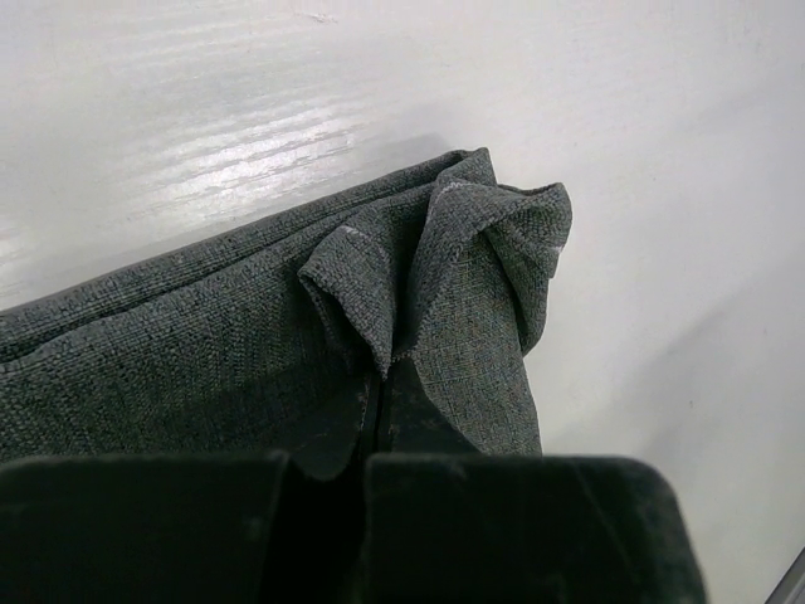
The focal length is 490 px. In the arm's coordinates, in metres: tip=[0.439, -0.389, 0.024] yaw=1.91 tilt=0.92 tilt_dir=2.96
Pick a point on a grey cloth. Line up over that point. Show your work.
Grey cloth: pixel (205, 346)
Spot straight below the gripper: (372, 357)
Error right in the image ≈ -0.052 m
Error up in the image ≈ 0.012 m
Image right, in the arm's axes = (cos(yaw), sin(yaw)) = (cos(1.91), sin(1.91)) = (-0.333, 0.943)
Image up, in the arm's axes = (-sin(yaw), cos(yaw)) = (-0.943, -0.333)
Move = error right * image right + error up * image up = -0.052 * (-0.333, 0.943) + 0.012 * (-0.943, -0.333) = (0.006, -0.053) m
New position = tip + move = (0.439, -0.389) + (0.006, -0.053) = (0.445, -0.442) m
Length of the move = sqrt(0.006^2 + (-0.053)^2) = 0.053 m
Lined up to begin with (within 0.02 m)? 0.053 >= 0.02, so no
